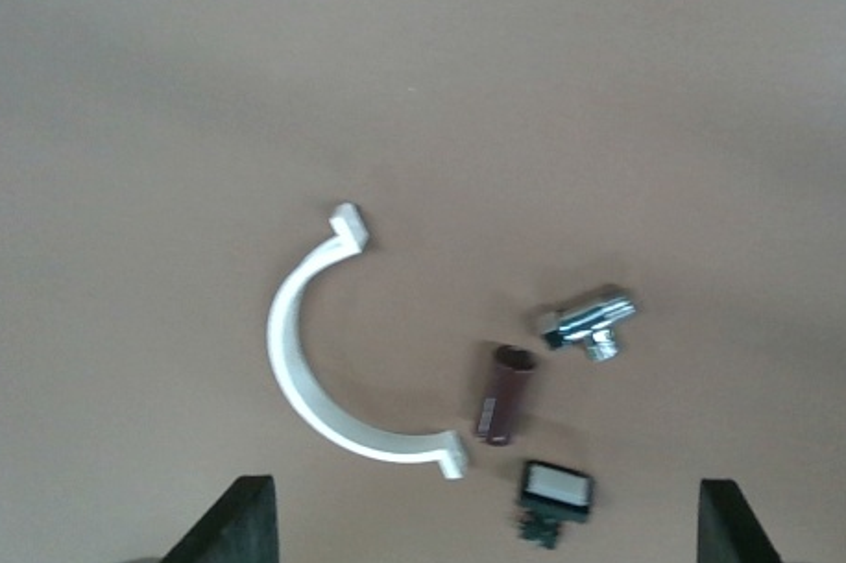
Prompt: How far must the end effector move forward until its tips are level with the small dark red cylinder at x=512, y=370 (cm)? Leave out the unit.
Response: 28.9

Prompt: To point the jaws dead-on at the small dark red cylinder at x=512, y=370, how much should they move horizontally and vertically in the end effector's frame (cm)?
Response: 0.3 to the left, 4.1 down

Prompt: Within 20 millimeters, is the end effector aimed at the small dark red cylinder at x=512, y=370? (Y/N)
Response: N.

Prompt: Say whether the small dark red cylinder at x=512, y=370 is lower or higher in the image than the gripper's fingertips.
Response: Higher.

